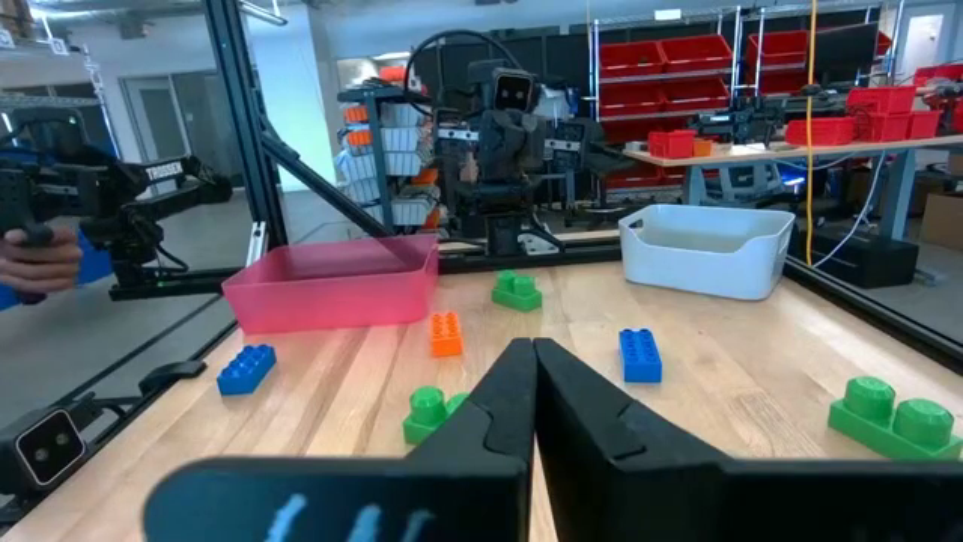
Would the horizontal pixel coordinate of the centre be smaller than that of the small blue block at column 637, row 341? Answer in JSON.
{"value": "yes"}
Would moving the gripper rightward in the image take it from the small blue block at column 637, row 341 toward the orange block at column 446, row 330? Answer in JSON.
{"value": "no"}
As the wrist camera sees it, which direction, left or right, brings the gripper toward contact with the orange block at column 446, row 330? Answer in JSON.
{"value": "left"}
